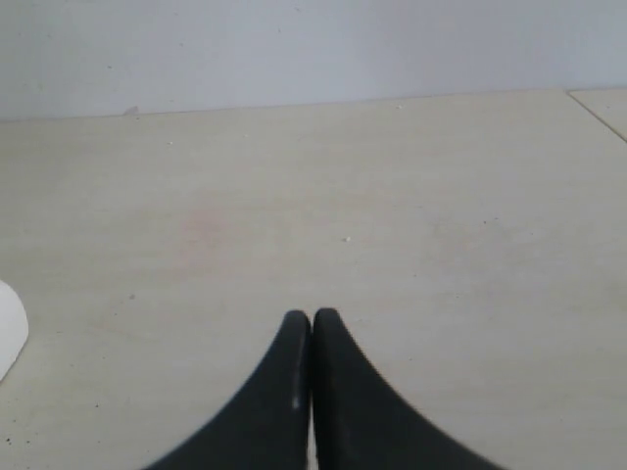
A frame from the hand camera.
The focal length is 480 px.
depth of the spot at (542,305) Close to 334 mm.
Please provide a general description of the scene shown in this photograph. The photograph shows a mostly bare, pale beige surface with a few small specks and a faint reddish patch. A plain, light-coloured background lies beyond its far edge, and part of a white object with a curved edge enters from the left. The dark fingers of a gripper extend into view from the bottom.
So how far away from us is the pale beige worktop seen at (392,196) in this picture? 454 mm or so.
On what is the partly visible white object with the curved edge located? On the pale beige surface.
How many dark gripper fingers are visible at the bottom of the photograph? There are two dark gripper fingers visible.
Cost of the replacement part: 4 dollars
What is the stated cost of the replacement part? The stated cost of the replacement part is 4 dollars.
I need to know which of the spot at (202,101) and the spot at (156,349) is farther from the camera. The spot at (202,101) is farther.
